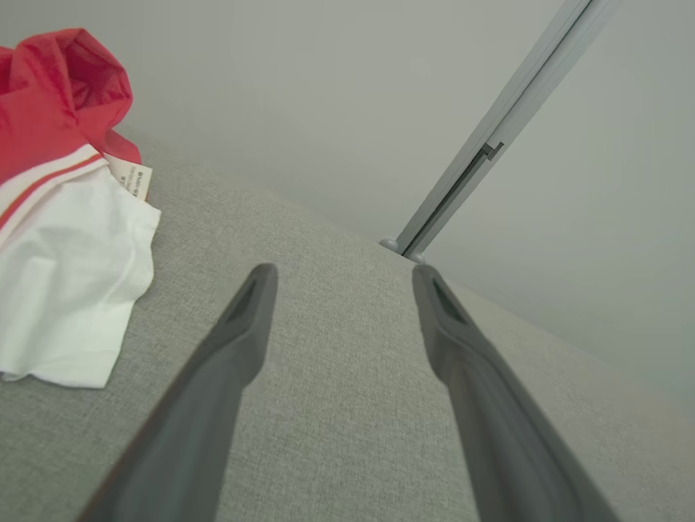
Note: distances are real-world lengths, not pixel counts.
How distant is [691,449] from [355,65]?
70.1 cm

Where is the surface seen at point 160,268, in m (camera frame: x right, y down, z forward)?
(-0.127, 0.005, 0.241)

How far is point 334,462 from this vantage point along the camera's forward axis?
0.644ft

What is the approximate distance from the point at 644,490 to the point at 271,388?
345 mm

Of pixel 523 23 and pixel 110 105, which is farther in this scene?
pixel 523 23

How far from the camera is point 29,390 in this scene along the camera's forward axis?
15.9cm

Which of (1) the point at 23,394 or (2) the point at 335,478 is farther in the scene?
(2) the point at 335,478

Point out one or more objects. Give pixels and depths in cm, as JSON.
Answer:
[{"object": "garment", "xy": [1, 217], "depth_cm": 16.7}]

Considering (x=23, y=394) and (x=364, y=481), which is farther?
(x=364, y=481)

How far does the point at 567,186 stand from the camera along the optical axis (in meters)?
0.627

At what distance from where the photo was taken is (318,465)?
192 mm

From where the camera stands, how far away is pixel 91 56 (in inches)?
9.20

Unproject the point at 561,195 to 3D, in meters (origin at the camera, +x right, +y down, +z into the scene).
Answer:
(0.396, -0.122, 0.637)

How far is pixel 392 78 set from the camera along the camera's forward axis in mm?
564

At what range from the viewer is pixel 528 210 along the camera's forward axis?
2.172ft

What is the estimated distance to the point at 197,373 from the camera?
0.234 ft

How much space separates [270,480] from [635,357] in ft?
3.149

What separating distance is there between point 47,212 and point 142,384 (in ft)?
0.328
